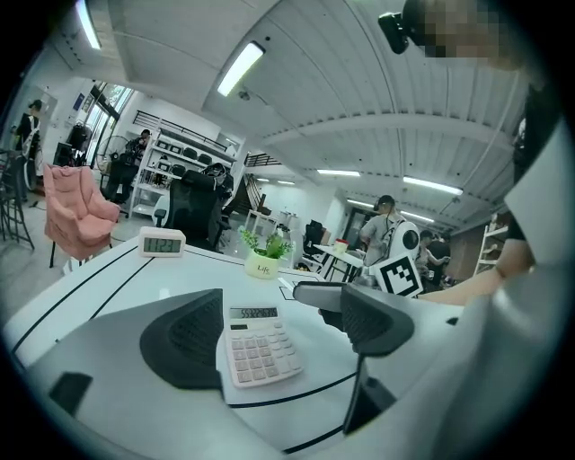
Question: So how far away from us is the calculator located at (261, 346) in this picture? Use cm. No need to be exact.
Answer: Approximately 20 cm

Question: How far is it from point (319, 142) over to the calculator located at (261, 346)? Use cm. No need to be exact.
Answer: Approximately 355 cm

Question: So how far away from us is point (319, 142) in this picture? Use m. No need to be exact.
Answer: Approximately 2.86 m

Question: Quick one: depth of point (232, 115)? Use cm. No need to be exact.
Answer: Approximately 259 cm

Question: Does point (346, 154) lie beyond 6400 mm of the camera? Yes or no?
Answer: No

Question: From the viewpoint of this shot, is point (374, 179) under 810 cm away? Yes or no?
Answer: Yes

